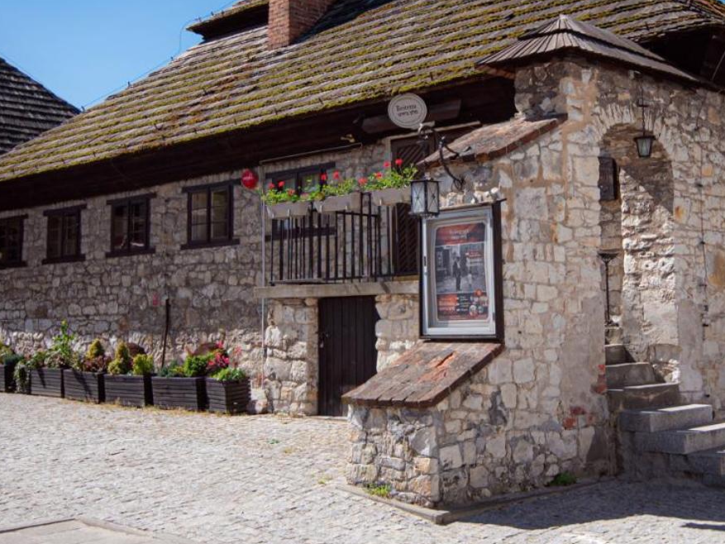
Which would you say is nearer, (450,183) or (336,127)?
(450,183)

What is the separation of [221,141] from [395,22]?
3.14m

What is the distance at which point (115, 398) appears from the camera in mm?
15911

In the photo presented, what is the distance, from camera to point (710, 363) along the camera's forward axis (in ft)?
34.6

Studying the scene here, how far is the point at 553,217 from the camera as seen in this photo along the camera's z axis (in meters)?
8.93

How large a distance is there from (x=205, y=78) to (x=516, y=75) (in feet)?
31.6

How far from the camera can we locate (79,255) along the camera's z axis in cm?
1839

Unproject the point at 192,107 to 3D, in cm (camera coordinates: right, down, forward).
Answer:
(-280, -274, 1677)

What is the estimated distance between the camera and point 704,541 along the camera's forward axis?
6.96 metres

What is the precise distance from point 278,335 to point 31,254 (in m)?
7.75

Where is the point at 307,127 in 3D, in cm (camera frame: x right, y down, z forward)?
(-75, -198, 1364)

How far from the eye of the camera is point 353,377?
13127mm

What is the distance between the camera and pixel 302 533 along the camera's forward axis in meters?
7.49

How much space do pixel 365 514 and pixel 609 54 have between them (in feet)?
15.3

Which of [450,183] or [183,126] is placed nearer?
[450,183]

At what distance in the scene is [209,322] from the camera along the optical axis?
15426 mm

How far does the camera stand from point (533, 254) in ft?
28.6

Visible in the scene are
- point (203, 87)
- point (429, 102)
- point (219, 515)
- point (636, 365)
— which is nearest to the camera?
point (219, 515)

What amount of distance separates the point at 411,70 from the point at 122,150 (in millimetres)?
5952

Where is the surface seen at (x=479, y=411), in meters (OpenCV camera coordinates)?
(0.97, 1.15, 8.24)

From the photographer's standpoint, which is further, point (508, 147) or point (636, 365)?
point (636, 365)

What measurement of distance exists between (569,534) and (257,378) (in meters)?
7.72

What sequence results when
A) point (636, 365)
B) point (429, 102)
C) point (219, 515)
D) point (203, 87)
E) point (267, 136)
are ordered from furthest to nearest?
point (203, 87) > point (267, 136) > point (429, 102) > point (636, 365) > point (219, 515)
